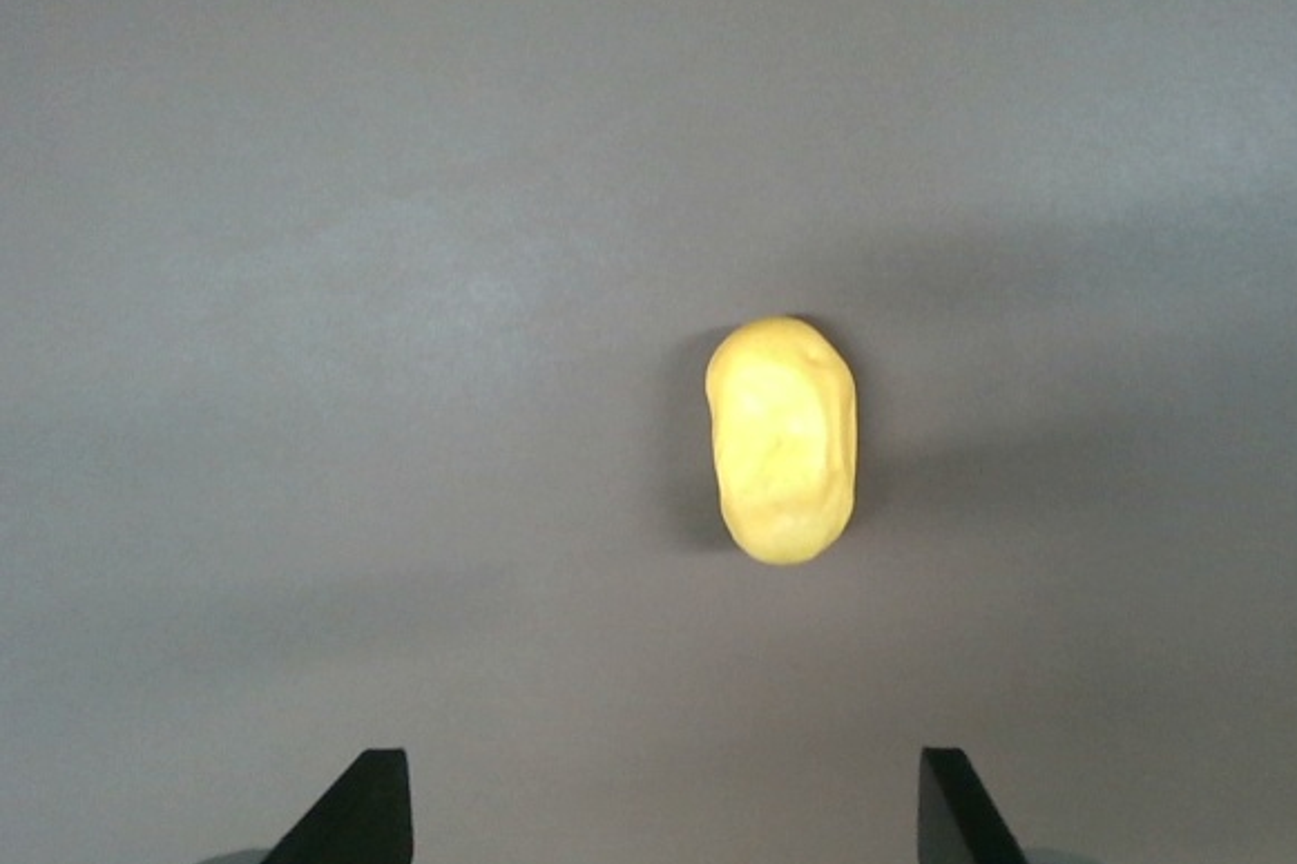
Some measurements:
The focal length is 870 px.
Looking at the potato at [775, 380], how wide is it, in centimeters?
About 5.2 centimeters, judging by the image.
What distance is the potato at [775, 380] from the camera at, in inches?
Looks like 11.7 inches.
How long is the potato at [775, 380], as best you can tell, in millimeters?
I make the potato at [775, 380] about 89 millimeters.
